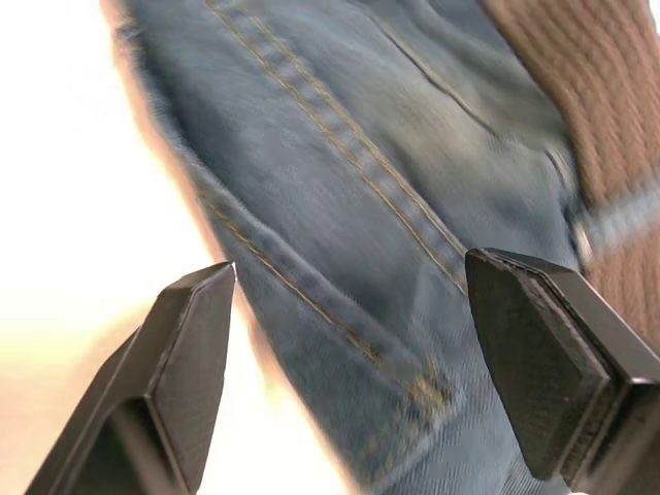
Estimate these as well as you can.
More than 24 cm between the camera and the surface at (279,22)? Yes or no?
no
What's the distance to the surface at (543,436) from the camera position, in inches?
2.7 in
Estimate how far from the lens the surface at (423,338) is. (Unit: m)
0.120 m
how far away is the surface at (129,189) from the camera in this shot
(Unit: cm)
11.8 cm
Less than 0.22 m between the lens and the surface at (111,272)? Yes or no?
yes
